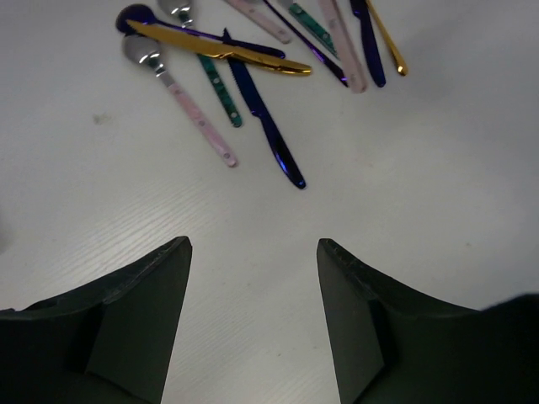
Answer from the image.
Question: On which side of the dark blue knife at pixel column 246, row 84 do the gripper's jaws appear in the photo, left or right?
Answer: Right.

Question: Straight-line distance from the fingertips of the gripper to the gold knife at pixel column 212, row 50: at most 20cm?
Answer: No.

